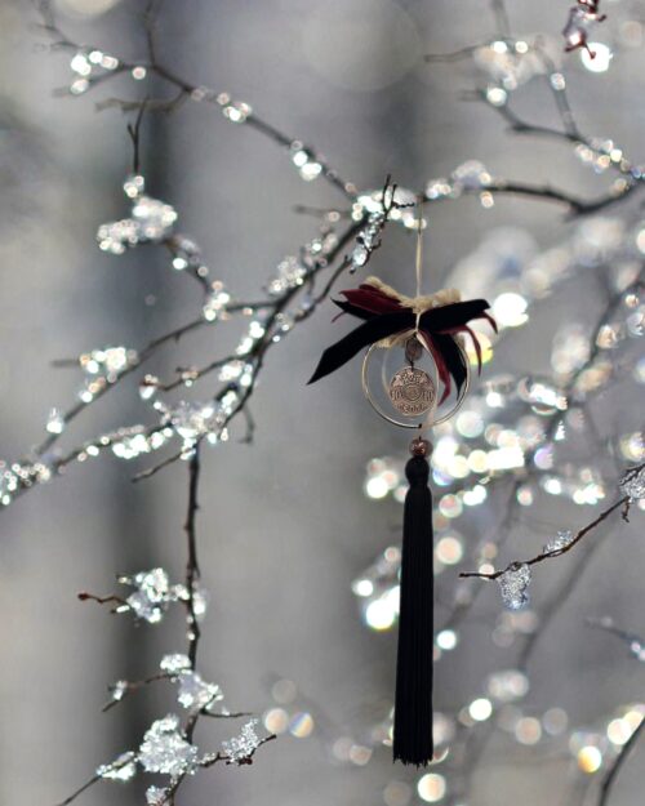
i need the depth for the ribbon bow 47.7cm
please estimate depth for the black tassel 48.9cm
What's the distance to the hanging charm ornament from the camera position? 48.4cm
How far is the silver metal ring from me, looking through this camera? 48.9cm
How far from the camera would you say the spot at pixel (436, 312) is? 47.5cm
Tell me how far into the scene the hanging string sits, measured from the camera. 48.3cm
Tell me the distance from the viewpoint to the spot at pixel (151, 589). 53.0cm
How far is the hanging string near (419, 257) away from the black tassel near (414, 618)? 13.6cm
